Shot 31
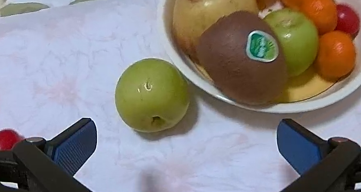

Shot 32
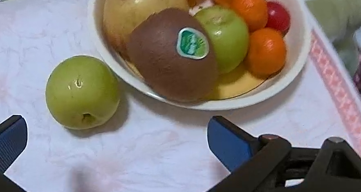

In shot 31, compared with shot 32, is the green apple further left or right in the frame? Right
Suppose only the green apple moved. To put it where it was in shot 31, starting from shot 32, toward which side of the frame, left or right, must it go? Right
